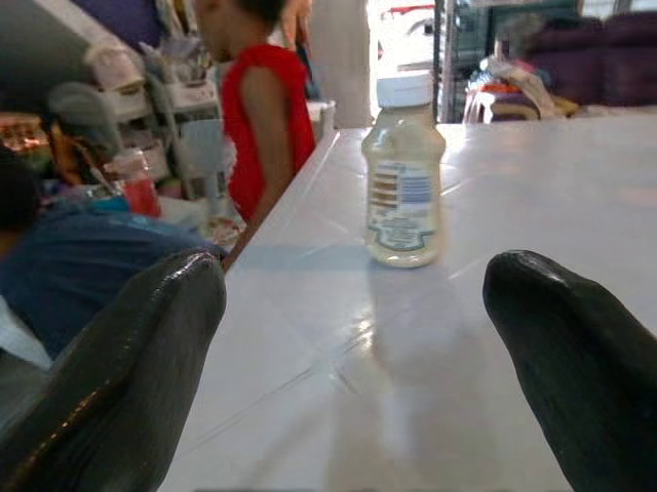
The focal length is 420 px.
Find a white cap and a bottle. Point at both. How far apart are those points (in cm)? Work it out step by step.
White cap: pixel (402, 89), depth ≈ 25.8 cm
Bottle: pixel (402, 148), depth ≈ 26.9 cm
Difference across the image ≈ 3.4 cm
Depth difference = 26.9 − 25.8 = 1.1 cm
Distance = √(difference across the image² + depth difference²) = √(3.4² + 1.1²) = 3.6 cm
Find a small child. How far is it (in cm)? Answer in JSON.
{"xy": [263, 91], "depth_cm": 77.2}
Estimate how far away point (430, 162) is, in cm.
27.1
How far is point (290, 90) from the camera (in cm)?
78.6
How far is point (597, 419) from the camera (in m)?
0.07
